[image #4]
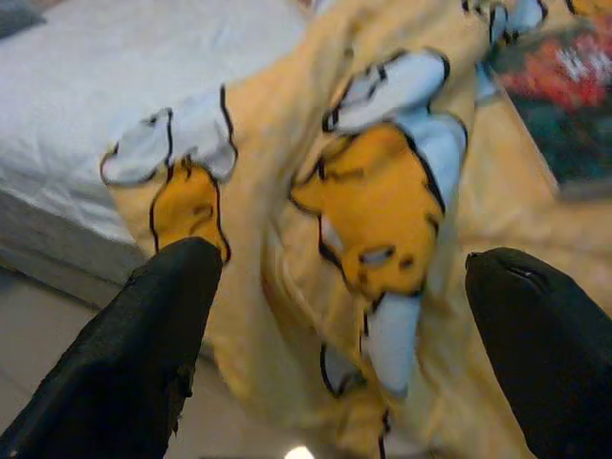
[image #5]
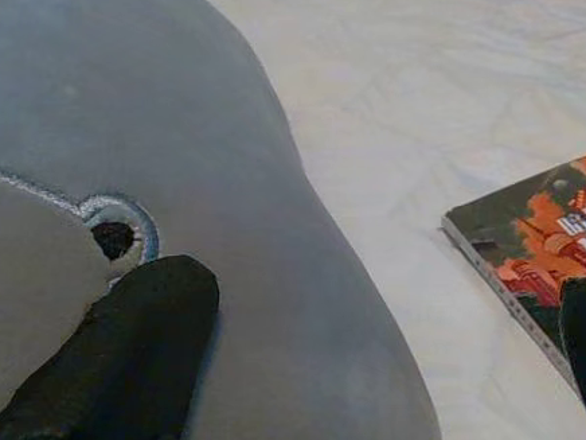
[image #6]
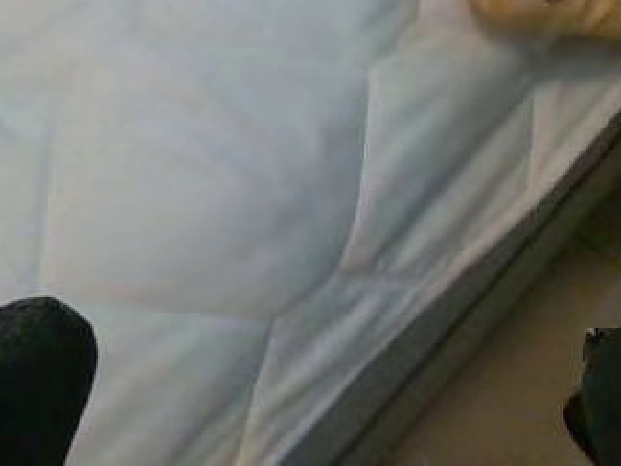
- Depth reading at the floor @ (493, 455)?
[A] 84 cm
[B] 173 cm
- [A] 84 cm
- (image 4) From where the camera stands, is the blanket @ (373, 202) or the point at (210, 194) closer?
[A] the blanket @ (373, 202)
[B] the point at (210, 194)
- [A] the blanket @ (373, 202)
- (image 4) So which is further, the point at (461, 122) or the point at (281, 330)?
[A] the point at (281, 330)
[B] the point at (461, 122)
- [A] the point at (281, 330)
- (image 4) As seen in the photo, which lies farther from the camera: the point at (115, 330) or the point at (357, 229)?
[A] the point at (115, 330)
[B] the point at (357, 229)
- [B] the point at (357, 229)
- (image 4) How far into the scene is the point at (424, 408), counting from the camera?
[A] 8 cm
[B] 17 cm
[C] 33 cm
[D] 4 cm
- [C] 33 cm
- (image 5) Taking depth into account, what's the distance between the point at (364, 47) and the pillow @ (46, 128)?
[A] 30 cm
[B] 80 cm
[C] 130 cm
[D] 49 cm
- [D] 49 cm
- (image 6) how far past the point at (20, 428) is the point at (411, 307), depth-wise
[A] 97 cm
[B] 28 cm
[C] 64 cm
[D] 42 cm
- [B] 28 cm
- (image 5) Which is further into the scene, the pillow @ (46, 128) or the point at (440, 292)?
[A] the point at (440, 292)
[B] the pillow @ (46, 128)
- [A] the point at (440, 292)
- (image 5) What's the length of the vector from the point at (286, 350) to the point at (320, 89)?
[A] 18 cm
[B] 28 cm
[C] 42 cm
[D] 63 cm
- [C] 42 cm
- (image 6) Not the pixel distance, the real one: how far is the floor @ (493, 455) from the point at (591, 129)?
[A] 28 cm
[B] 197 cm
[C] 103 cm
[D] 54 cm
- [D] 54 cm
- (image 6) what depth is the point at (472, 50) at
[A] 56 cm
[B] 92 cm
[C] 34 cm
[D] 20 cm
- [C] 34 cm
